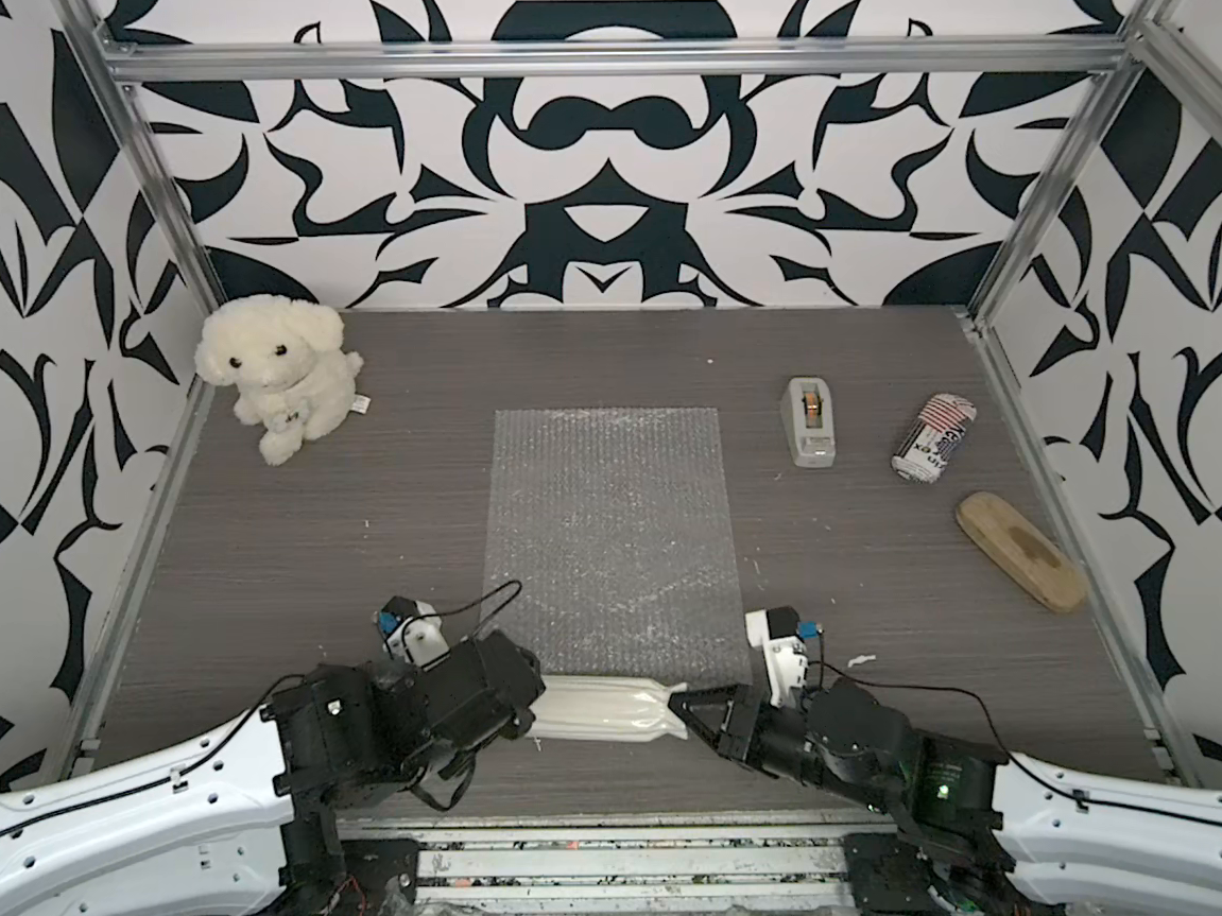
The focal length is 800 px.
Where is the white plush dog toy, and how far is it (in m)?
(298, 381), 0.997 m
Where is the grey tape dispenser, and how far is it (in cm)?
(810, 405), 105.7 cm
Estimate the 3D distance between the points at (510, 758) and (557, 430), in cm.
41.6
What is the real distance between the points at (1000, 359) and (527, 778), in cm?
93.6
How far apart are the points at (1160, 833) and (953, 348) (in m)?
0.819
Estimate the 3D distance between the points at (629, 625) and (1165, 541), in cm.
61.3
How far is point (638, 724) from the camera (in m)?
0.780
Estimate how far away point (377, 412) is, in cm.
110.6
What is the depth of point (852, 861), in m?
0.760
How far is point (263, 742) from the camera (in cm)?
50.6
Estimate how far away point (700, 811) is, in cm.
80.0
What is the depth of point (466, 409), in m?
1.111
